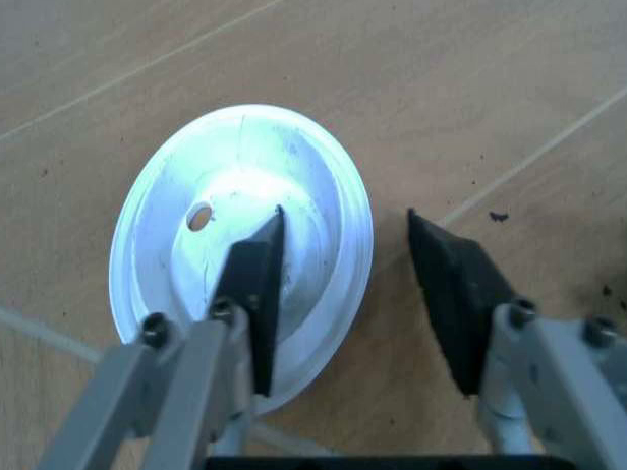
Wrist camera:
The distance between the lens and the spot at column 477, row 44 is 0.186 m.
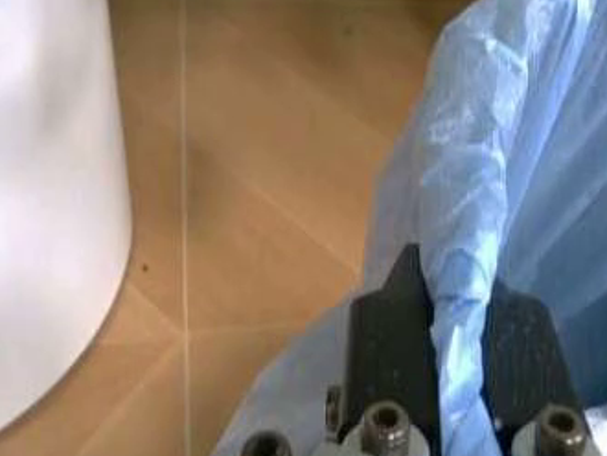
The distance between the lens and the spot at column 497, row 35 is 0.122 m.
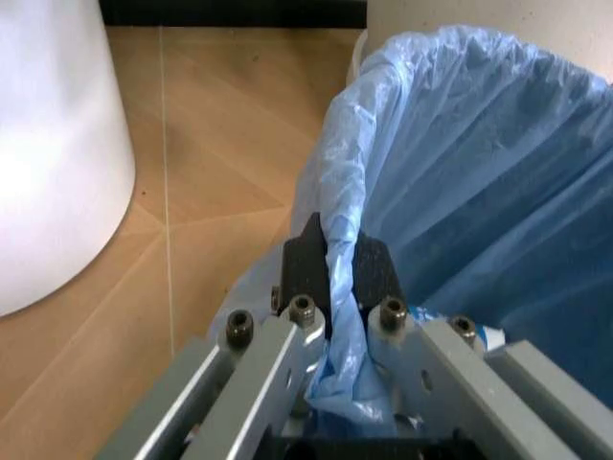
The distance between the lens and the light blue bag liner at column 479, row 172 is 0.193 m.
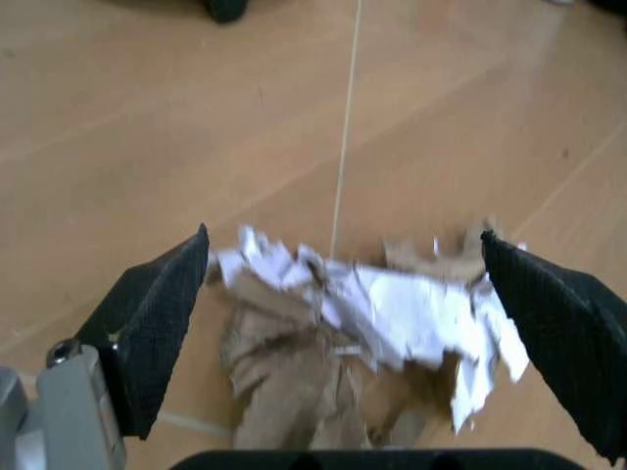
The distance between the lens and the grey-brown paper wad at column 353, row 343 is 0.222 m.
